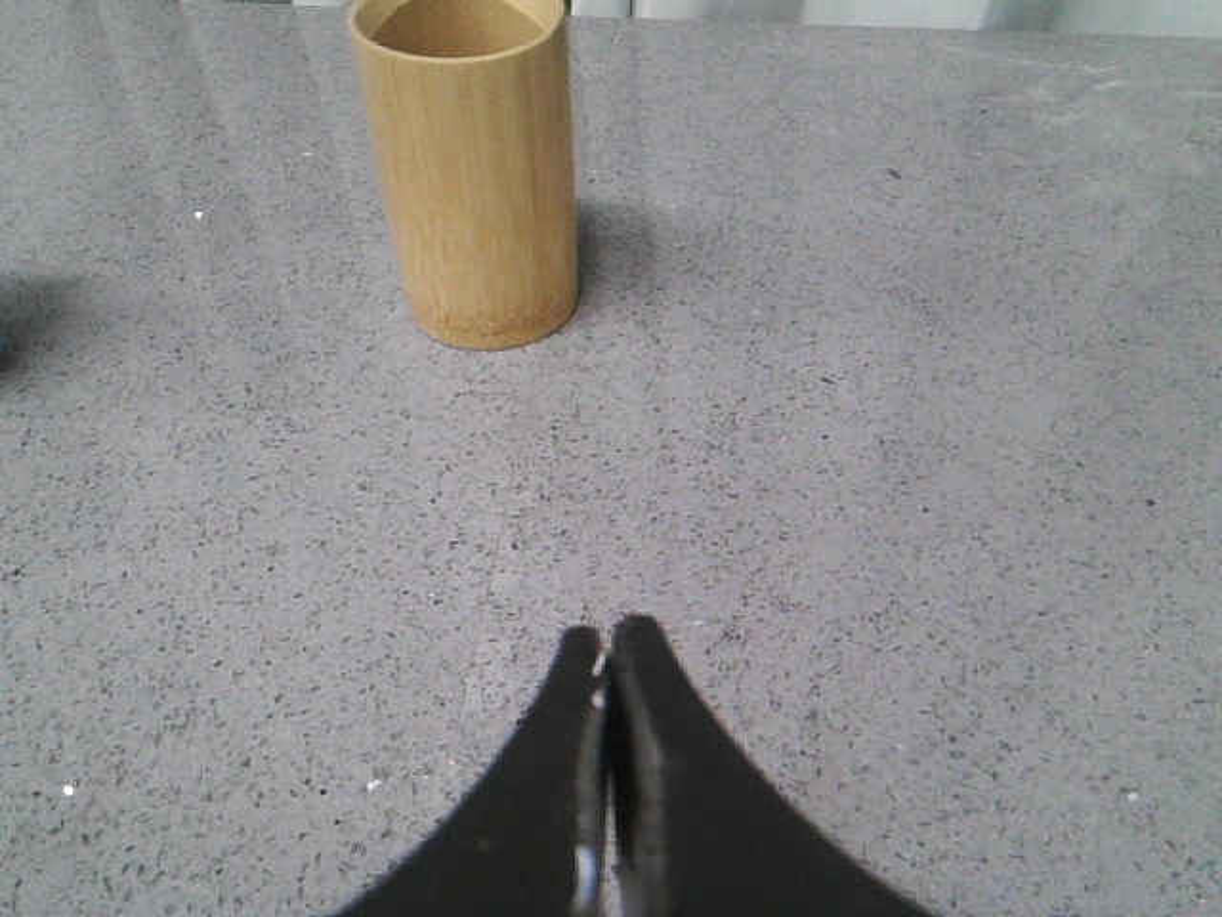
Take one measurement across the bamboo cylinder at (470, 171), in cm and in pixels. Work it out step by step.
Real size ≈ 7.6 cm
Endpoints: (382, 177), (573, 166)
Apparent size = √((573 - 382)² + (177 - 166)²) = 191 px
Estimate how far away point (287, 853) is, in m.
0.263
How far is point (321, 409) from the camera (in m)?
0.385
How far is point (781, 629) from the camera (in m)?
0.312
